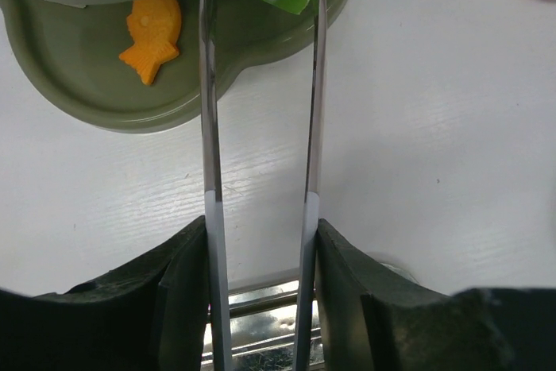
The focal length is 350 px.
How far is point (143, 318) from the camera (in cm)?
6.8
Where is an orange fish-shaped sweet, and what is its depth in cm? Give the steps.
Pixel: (153, 21)
Edge pixels: (129, 32), (176, 41)
Size in pixels = √((176 − 129)² + (41 − 32)²) = 48 px
Real size ≈ 3.2 cm
Depth = focal length × real size / size in pixels = 350 × 3.2 / 48 = 23.3 cm
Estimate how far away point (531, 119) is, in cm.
23.8
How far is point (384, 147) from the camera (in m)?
0.238
